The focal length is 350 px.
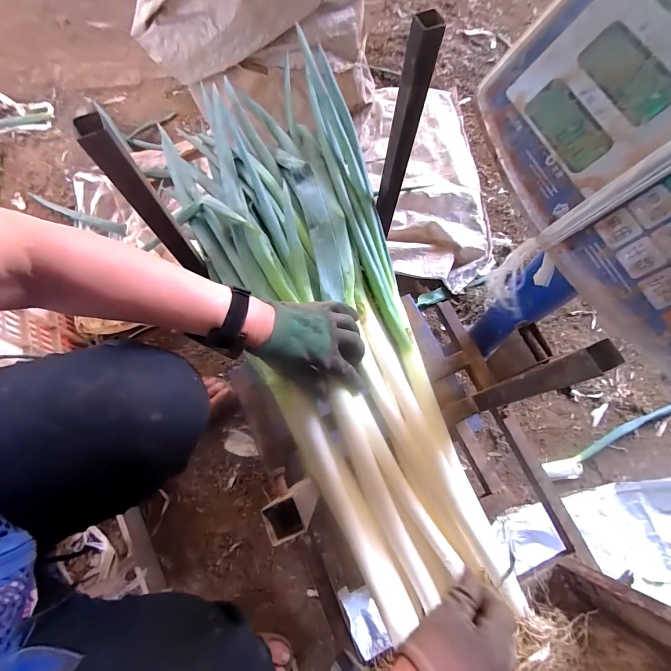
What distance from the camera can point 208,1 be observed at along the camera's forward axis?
2.019ft

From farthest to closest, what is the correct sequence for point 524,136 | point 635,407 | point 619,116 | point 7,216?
point 635,407
point 7,216
point 524,136
point 619,116

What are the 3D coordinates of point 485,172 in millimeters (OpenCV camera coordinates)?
(399, -436, 941)

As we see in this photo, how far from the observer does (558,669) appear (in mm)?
355

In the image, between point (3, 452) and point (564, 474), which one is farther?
point (564, 474)

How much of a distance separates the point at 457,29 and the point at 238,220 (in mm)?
1152

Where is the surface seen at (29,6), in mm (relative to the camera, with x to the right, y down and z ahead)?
(-1000, -1073, 1150)

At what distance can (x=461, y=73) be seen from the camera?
3.446 feet

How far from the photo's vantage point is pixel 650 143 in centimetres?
19.5

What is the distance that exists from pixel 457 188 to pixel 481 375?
1.698 ft

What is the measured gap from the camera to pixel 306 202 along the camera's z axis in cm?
51.6

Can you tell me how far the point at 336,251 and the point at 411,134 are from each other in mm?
179

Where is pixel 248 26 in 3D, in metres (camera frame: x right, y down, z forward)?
(-0.158, -0.557, 0.637)

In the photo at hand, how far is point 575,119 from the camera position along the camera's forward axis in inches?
8.62

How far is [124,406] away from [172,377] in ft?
0.164

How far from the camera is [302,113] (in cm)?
81.4

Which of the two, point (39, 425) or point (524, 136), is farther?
point (39, 425)

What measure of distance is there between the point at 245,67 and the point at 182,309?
631 mm

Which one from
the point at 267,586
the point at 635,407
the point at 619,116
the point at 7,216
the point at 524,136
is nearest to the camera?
the point at 619,116

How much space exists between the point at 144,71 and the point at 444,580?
1438 mm

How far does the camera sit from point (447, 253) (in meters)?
0.793

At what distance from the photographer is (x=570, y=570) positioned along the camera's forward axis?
434 millimetres

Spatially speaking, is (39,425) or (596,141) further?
(39,425)
